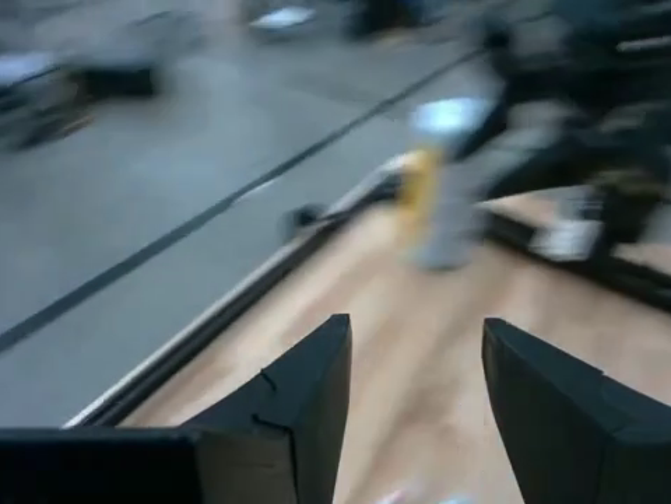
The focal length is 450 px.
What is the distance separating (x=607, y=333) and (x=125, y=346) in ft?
4.889

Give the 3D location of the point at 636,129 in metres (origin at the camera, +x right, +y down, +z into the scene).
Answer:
(0.183, -0.074, 0.258)

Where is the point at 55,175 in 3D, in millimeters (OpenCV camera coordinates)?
(-1402, -383, 2401)

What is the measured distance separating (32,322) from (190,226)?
27.87 inches

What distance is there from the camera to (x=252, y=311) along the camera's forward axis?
0.581m

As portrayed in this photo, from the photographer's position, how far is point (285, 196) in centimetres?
233.3

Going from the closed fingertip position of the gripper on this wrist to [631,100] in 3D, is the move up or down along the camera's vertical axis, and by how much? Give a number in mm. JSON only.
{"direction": "up", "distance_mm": 117}

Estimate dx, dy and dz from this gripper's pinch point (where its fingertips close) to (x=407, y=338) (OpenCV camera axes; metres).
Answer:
(0.070, 0.086, 0.445)

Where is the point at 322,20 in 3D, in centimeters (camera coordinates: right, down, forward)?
(-11.2, -214.4, 422.7)

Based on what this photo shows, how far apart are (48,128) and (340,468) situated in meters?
3.045

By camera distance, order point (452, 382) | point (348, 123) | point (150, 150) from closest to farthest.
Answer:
point (452, 382) → point (150, 150) → point (348, 123)

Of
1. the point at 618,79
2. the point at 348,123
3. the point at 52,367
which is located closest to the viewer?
the point at 618,79

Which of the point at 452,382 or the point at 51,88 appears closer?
the point at 452,382

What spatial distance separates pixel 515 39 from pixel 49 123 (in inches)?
123.88

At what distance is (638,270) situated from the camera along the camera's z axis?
62.7 centimetres

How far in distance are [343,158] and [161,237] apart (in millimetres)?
1113

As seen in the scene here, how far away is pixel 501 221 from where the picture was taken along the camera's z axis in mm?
719

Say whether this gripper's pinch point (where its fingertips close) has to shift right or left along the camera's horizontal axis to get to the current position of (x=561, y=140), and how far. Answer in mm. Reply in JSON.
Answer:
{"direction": "right", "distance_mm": 123}

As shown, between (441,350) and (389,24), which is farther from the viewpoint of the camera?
(389,24)

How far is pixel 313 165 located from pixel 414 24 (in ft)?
8.278

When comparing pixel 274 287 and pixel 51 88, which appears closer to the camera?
pixel 274 287

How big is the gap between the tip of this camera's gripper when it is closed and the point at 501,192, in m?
0.218

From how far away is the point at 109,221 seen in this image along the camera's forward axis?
83.63 inches

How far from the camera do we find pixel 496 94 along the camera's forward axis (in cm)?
30.5

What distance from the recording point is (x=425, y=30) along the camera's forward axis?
4304 millimetres

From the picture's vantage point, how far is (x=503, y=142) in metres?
0.319

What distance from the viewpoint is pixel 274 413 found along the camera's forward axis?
0.207ft
